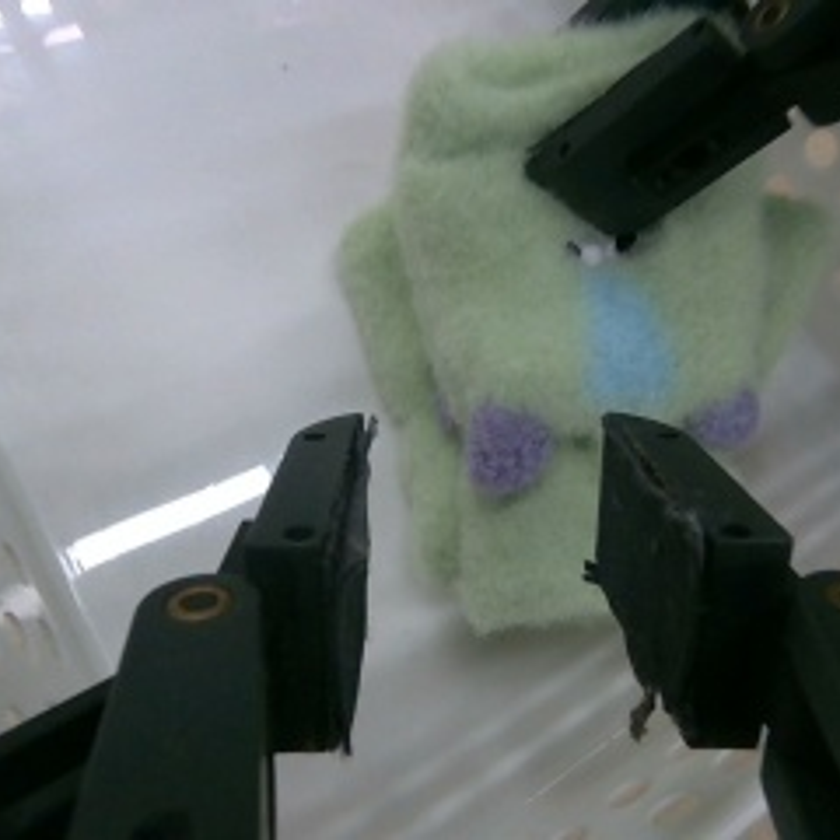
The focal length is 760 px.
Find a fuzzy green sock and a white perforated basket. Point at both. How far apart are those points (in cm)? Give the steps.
Fuzzy green sock: pixel (537, 327), depth ≈ 14.0 cm
White perforated basket: pixel (26, 194), depth ≈ 18.2 cm
Offset in the image plane ≈ 12.3 cm
Depth offset = 18.2 - 14.0 = 4.2 cm
Straight-line distance = √(offset in the image plane² + depth offset²) = √(12.3² + 4.2²) = 13.0 cm
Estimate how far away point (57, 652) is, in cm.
13.5
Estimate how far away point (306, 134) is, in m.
0.20
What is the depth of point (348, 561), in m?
0.08
